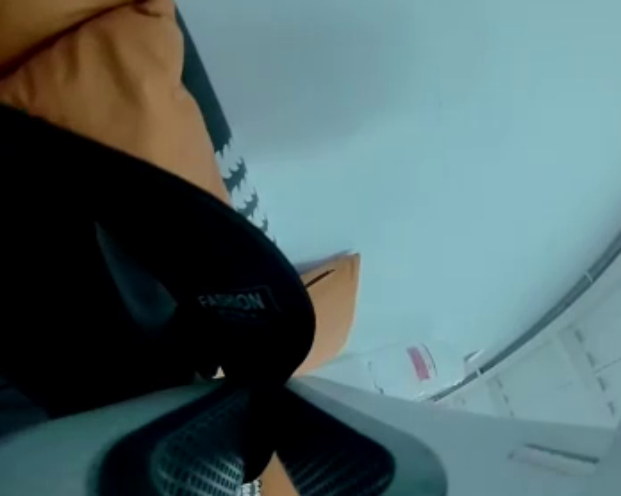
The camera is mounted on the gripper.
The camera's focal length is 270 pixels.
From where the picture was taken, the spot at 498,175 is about 65.6 centimetres away.
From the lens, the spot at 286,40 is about 33.8 centimetres away.
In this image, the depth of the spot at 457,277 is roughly 102.0 centimetres.
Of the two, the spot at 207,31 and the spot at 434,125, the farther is the spot at 434,125.
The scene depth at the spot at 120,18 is 15.5 centimetres.
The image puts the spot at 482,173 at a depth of 63.7 centimetres.
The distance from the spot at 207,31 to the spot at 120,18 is 17.9 centimetres.
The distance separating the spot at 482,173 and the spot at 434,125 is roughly 23.8 centimetres.
